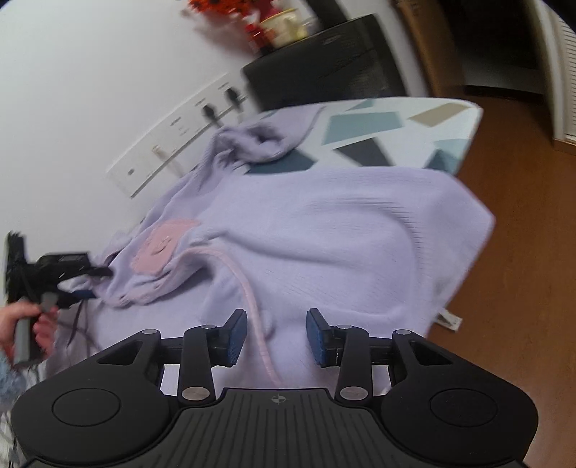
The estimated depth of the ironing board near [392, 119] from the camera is 34 cm.
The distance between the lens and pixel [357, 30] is 46 cm.
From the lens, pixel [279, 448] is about 4 cm away.
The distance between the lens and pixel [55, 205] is 47 cm.
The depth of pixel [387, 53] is 54 cm.
